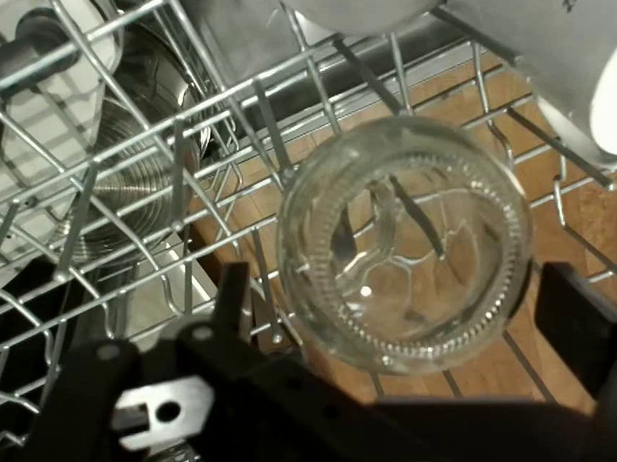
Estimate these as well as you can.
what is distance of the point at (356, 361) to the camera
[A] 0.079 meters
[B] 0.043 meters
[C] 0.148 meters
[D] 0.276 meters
C
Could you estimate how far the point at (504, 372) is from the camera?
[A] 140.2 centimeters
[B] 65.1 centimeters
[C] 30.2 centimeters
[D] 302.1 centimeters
A
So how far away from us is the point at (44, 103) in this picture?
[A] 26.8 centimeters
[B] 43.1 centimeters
A
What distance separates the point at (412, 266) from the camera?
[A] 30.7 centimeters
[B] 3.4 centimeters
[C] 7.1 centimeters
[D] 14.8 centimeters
D
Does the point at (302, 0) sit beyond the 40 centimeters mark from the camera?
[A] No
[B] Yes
A
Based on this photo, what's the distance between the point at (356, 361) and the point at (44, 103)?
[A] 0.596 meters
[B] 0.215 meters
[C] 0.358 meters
B
